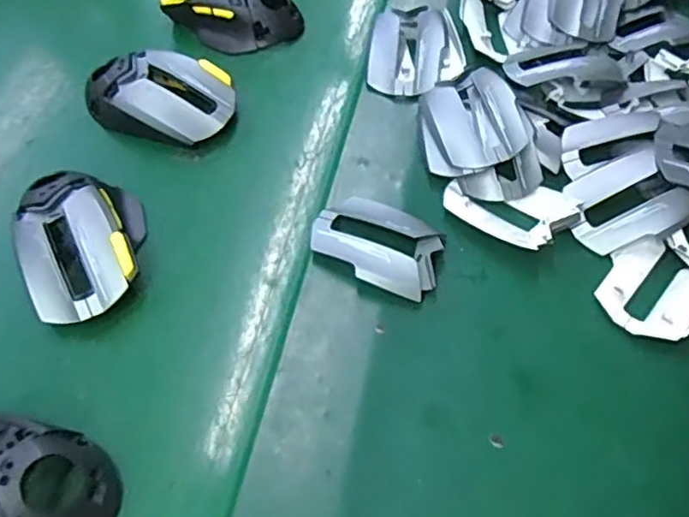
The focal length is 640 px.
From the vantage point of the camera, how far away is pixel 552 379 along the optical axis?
1.147ft

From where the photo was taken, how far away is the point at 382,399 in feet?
1.14

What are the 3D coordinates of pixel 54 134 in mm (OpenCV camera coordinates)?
(-209, -89, 468)

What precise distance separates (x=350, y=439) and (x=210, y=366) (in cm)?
9.1

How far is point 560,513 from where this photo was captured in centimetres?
31.2

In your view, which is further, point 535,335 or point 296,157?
point 296,157

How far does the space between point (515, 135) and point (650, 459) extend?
20.5cm

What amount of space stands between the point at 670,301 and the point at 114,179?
1.184ft

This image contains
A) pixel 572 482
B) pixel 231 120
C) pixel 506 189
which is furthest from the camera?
pixel 231 120

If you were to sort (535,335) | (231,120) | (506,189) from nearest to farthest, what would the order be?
(535,335)
(506,189)
(231,120)

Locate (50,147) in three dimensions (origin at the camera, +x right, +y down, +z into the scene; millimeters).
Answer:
(-208, -79, 460)

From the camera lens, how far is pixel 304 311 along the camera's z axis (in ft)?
1.23

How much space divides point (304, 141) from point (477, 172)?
0.429ft

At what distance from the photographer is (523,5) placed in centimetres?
50.8

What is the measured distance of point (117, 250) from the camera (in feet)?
1.23

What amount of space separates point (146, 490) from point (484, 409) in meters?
0.18

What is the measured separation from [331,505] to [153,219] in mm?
215

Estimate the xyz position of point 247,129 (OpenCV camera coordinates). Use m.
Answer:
(-0.070, -0.094, 0.469)

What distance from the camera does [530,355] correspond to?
35.8 cm

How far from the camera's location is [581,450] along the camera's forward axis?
32.9cm

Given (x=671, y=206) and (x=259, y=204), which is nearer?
(x=671, y=206)

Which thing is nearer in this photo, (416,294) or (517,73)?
(416,294)

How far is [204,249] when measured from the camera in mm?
411
